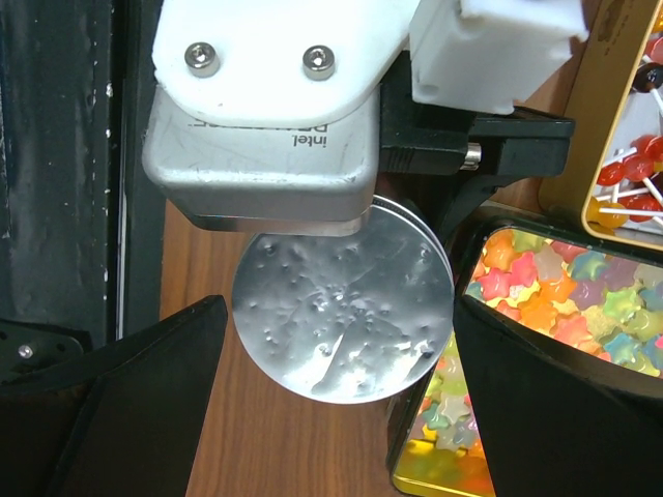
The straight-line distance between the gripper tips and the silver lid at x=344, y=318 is 0.8 cm.
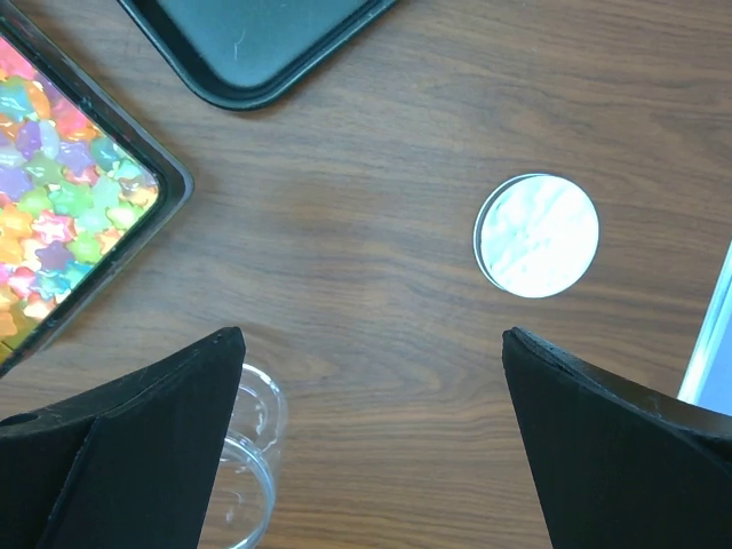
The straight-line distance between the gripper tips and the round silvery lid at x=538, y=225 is 20.1 cm.
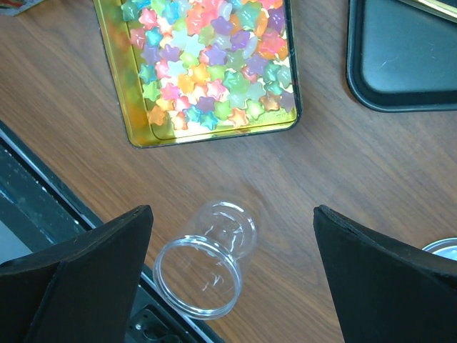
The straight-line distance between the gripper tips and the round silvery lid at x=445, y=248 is 25.3 cm.
